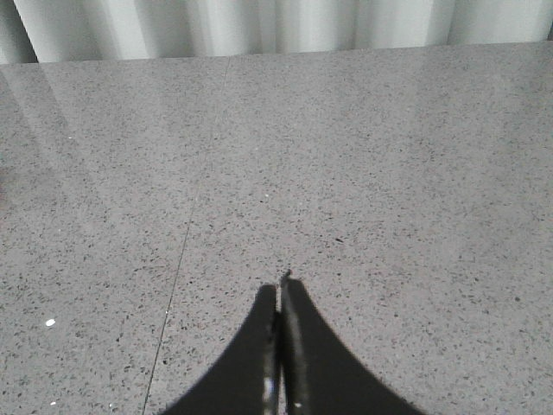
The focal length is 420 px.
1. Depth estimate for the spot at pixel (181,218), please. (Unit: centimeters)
36.3cm from the camera.
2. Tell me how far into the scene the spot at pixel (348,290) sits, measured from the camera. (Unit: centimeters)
30.0cm or so.
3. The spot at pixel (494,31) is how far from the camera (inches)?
Around 23.8in.
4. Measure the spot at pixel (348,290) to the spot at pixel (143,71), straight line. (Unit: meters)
Roughly 0.437m.
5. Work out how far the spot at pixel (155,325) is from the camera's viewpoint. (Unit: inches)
11.3in or so.
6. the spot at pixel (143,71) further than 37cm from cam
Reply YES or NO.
YES.
